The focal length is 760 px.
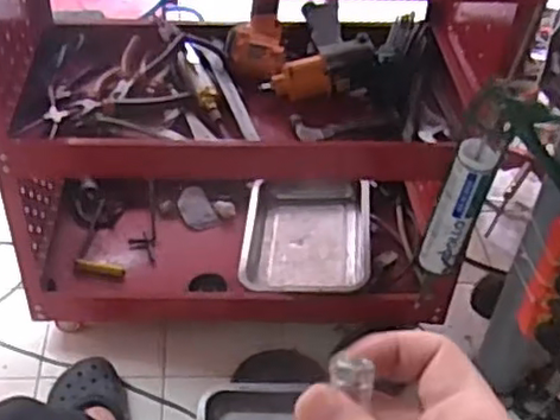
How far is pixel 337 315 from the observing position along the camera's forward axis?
1.237 m

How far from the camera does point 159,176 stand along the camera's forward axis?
145.4cm

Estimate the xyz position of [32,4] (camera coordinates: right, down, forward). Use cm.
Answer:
(-41.2, -34.1, 124.7)

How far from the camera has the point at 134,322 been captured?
130.0 centimetres

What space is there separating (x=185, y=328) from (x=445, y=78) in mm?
600

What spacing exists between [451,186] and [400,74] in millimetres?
227

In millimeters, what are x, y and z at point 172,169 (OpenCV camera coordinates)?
(-210, -79, 1472)

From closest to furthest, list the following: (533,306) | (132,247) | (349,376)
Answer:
(349,376) < (533,306) < (132,247)

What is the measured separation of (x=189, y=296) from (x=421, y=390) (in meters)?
1.041

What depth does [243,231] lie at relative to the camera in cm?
140.6

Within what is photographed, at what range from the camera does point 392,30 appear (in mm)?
1270

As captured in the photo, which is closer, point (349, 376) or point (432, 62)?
point (349, 376)

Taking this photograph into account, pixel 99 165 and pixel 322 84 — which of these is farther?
pixel 99 165

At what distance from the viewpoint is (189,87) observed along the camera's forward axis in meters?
1.187

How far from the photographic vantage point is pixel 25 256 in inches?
44.57

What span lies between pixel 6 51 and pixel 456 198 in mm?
673

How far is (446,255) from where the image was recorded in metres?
1.117

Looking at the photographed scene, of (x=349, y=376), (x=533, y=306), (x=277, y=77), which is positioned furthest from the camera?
(x=277, y=77)

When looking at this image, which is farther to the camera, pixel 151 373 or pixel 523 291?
pixel 151 373

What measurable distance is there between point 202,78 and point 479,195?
459mm

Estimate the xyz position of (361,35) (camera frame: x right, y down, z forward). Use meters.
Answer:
(0.128, -0.280, 1.244)

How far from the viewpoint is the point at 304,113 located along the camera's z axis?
3.839 ft

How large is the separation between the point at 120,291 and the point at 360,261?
41.8cm
